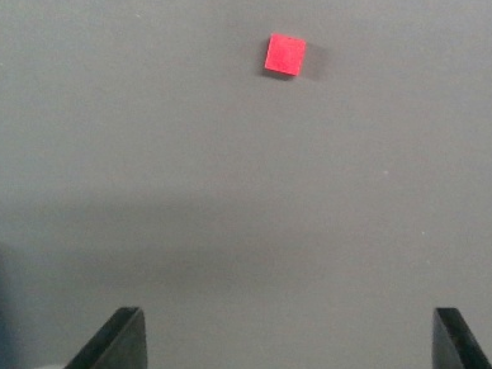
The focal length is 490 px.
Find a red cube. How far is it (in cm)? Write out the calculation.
Position in the image: (287, 50)
Opposite edges: (281, 73), (289, 37)
Span in the image = sqrt((289 - 281)^2 + (73 - 37)^2) = 37 px
Actual span: about 3.9 cm
Depth = focal length * actual span / span in the image = 490 * 3.9 / 37 = 51.6 cm
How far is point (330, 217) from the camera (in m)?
0.567
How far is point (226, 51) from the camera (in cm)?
52.9
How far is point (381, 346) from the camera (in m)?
0.600
